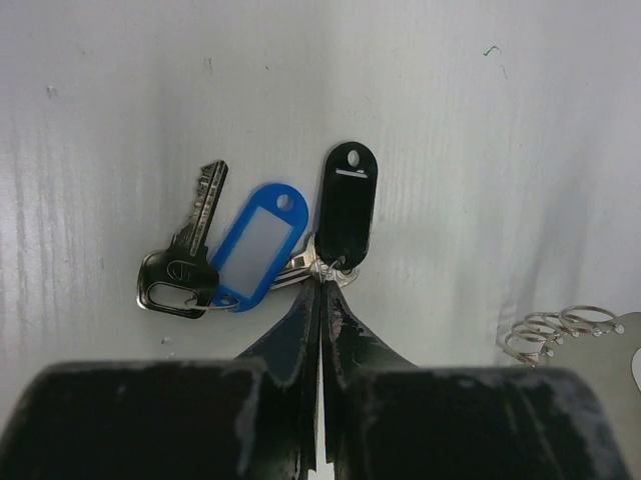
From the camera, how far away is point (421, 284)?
0.176 m

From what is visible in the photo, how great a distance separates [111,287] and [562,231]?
22.2 centimetres

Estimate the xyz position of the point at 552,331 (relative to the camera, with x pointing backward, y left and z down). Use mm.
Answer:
(-205, -120, 49)

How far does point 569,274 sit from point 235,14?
0.221 metres

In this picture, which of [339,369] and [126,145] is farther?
[126,145]

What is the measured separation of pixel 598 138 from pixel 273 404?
0.813ft

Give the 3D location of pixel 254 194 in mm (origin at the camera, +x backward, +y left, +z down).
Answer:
(-133, 24, -15)

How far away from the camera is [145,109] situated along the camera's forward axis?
0.114 m

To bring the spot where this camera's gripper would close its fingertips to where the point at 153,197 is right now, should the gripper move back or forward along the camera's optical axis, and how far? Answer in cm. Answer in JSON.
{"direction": "back", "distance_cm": 3.0}

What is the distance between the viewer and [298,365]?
74 mm

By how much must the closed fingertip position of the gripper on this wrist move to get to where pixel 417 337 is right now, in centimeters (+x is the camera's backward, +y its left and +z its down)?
(-3.2, -4.4, 2.6)

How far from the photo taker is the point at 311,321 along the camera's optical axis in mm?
104

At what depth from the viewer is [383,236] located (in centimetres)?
16.2

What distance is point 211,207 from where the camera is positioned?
5.02 inches

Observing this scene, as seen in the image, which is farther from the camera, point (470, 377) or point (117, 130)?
point (117, 130)

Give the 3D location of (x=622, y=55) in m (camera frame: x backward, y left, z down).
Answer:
(-0.213, -0.163, -0.101)

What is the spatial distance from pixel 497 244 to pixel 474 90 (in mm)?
75

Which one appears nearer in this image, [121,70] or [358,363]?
[358,363]

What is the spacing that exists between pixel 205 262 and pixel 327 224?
4.5 centimetres

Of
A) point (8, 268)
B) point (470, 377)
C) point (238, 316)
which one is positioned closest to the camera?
point (470, 377)

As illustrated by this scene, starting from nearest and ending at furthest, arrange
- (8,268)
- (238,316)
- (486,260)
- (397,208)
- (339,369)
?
(339,369) → (8,268) → (238,316) → (397,208) → (486,260)

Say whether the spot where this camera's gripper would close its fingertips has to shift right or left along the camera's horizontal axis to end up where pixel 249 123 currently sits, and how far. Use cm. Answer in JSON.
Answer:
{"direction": "left", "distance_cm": 2.3}

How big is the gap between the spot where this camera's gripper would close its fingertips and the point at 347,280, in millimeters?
13

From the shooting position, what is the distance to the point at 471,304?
0.635ft

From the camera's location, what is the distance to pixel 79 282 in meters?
0.115

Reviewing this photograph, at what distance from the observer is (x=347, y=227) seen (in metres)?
0.150
